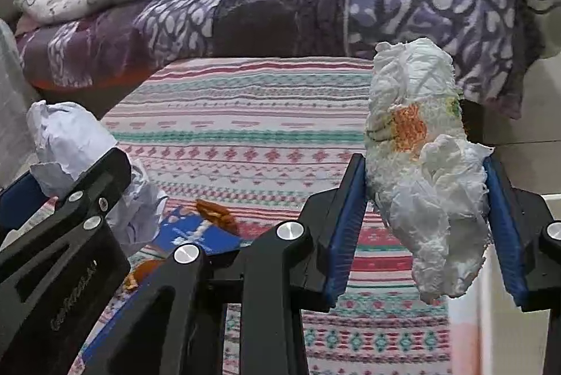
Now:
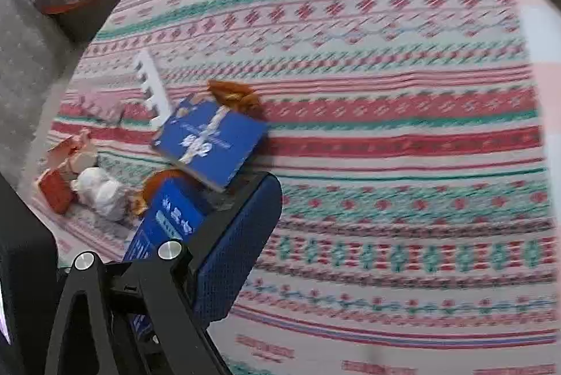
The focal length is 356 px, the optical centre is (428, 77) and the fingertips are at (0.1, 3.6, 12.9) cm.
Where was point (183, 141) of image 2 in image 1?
[173, 240]
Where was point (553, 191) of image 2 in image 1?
[448, 298]
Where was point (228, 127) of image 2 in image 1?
[210, 236]
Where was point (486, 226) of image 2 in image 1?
[397, 320]
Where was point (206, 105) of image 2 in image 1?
[192, 217]
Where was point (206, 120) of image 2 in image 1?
[193, 228]
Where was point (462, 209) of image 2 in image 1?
[380, 308]
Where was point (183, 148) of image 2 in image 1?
[174, 246]
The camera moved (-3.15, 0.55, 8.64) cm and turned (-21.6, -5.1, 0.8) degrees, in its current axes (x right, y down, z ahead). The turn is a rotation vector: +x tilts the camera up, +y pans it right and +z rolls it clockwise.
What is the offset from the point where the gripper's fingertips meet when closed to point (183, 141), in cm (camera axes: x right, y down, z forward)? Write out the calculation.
Match in image 1: (173, 240)
Lens distortion: too large to triangulate
Estimated depth ≈ 20.5 cm
Right of the camera ≈ -17.4 cm
Down from the camera ≈ 4.5 cm
Offset = (right, down, depth) − fingertips = (-17.4, 4.5, 20.5) − (0.1, 3.6, 12.9) = (-17.5, 0.9, 7.6) cm
Between the fingers? no
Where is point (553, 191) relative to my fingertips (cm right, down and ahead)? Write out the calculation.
Match in image 1: (448, 298)
Lens distortion: too large to triangulate
Estimated depth ≈ 18.6 cm
Right of the camera ≈ 7.1 cm
Down from the camera ≈ 6.5 cm
Offset = (right, down, depth) − fingertips = (7.1, 6.5, 18.6) − (0.1, 3.6, 12.9) = (7.0, 2.9, 5.7) cm
Between the fingers? no
